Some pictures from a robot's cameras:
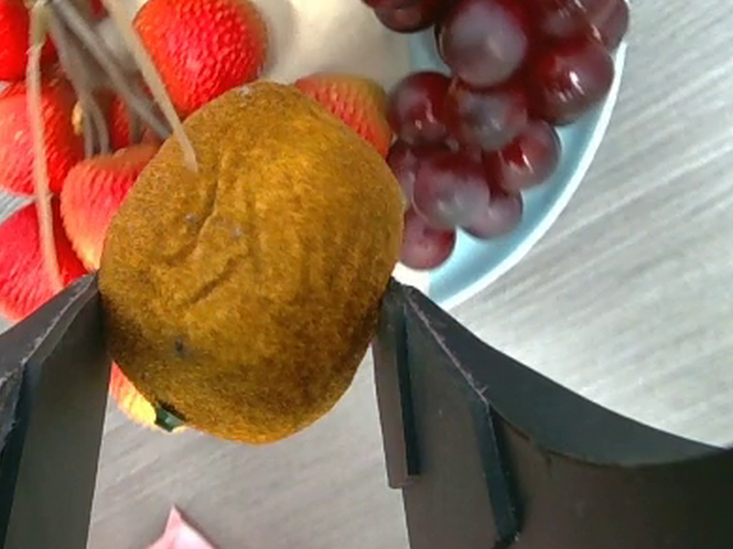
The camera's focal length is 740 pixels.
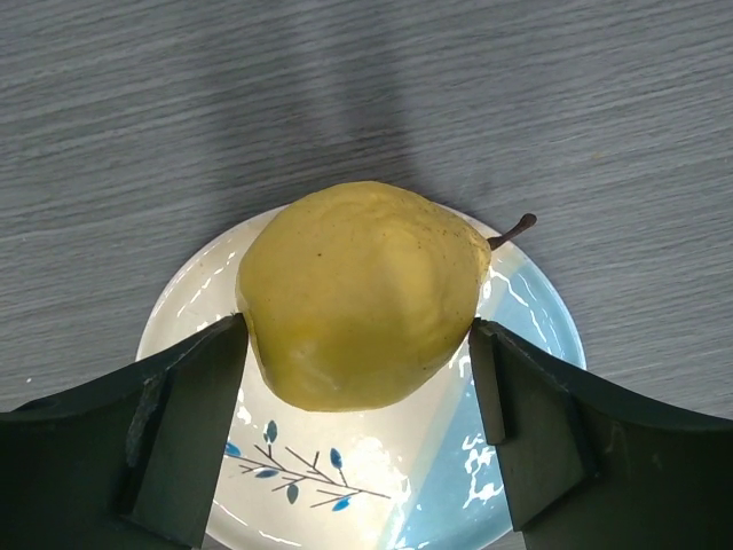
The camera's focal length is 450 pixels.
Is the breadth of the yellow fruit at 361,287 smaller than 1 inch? no
